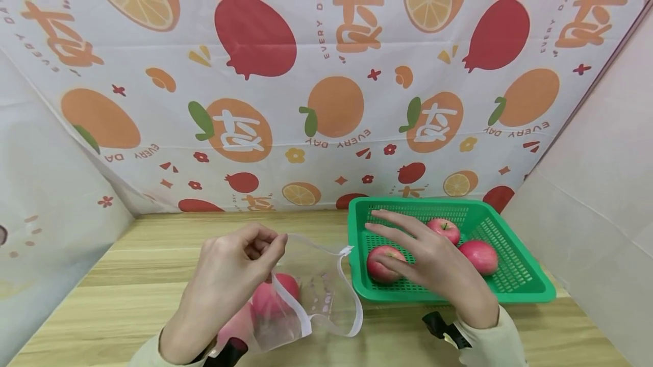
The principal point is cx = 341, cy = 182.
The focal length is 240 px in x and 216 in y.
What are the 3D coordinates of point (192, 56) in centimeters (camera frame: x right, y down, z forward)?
(-23.4, -22.0, 37.7)

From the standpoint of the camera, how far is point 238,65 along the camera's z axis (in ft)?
1.271

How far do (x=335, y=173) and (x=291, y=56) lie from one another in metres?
0.286

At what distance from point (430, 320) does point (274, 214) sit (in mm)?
461

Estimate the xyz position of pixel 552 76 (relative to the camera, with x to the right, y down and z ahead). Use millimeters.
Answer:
(427, -238, 488)

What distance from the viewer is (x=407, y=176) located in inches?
24.86

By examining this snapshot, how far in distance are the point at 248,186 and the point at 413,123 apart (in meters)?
0.417

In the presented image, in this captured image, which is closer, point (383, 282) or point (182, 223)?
point (383, 282)

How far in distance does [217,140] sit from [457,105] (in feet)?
1.649

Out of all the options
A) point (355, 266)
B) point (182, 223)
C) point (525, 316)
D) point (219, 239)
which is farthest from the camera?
point (182, 223)

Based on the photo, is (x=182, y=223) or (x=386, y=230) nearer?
(x=386, y=230)

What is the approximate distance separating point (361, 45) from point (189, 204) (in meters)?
0.572

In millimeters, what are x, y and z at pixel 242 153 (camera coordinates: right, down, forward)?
(-210, -68, 511)

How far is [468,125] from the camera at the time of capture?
0.553 m

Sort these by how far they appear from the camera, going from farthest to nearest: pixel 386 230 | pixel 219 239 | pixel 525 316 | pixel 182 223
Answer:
1. pixel 182 223
2. pixel 525 316
3. pixel 386 230
4. pixel 219 239

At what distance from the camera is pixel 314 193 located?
622 millimetres

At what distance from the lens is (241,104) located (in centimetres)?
43.5

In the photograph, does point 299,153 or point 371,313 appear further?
point 299,153

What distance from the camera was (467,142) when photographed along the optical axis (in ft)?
1.910

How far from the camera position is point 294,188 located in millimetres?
605

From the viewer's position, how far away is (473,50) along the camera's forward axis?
0.433 meters

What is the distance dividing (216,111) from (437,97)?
430 mm

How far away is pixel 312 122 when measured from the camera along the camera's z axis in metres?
0.473
